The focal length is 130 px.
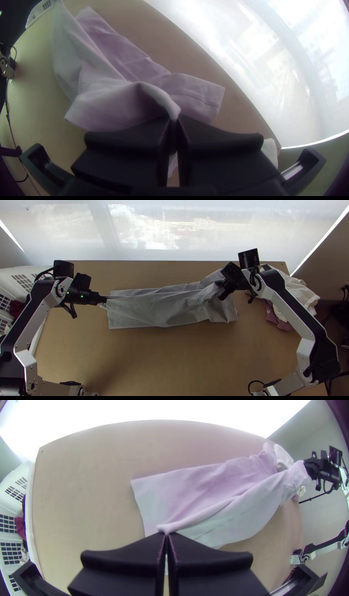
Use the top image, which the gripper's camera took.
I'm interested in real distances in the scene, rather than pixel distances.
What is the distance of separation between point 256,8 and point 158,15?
1.204 ft

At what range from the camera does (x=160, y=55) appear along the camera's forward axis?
32.4 cm

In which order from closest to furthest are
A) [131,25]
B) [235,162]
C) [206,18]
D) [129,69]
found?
[235,162], [129,69], [131,25], [206,18]

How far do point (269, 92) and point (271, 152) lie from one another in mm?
340

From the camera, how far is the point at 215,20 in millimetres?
501

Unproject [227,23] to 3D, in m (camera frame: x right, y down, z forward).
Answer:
(0.232, -0.263, 0.465)

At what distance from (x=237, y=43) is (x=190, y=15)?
0.28 metres

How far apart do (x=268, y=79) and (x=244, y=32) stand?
0.770 ft

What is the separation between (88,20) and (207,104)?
45.1 centimetres

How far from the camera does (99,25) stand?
1.051 feet

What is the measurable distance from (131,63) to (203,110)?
0.675 feet

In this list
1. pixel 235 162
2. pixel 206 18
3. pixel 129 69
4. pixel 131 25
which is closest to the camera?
pixel 235 162

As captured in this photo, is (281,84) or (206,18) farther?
(206,18)

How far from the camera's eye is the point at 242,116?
1.017 ft

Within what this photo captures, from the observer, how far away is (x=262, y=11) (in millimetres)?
317

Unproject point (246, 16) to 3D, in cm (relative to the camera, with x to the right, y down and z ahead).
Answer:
(28.5, -26.6, 38.1)

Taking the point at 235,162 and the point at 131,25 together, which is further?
the point at 131,25

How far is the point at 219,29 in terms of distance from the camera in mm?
517

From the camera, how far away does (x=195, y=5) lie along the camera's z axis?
0.53 meters

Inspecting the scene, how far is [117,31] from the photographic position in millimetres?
327

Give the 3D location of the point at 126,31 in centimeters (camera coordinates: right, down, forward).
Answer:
(-14.7, -15.6, 33.3)

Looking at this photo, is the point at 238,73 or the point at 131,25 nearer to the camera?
the point at 131,25

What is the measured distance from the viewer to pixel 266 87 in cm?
47.3
